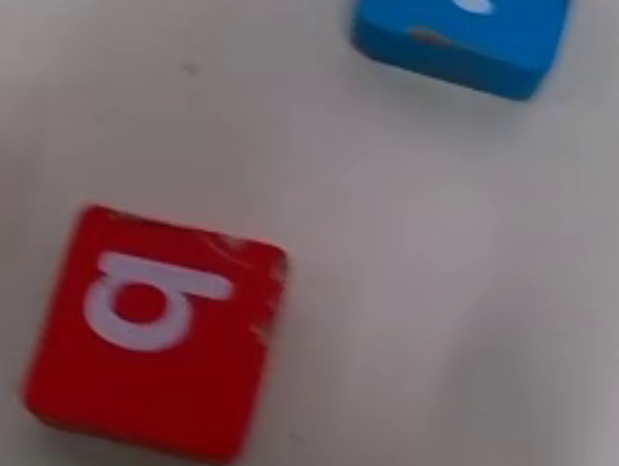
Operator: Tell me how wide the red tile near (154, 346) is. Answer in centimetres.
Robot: About 3 centimetres, judging by the image.
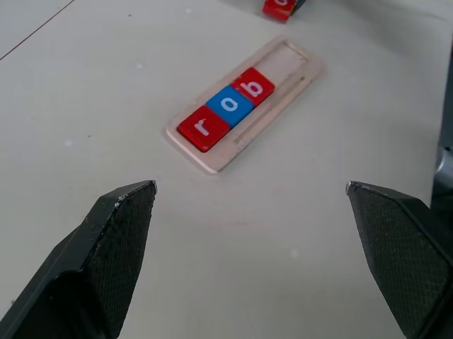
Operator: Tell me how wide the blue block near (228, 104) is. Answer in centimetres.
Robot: About 3 centimetres, judging by the image.
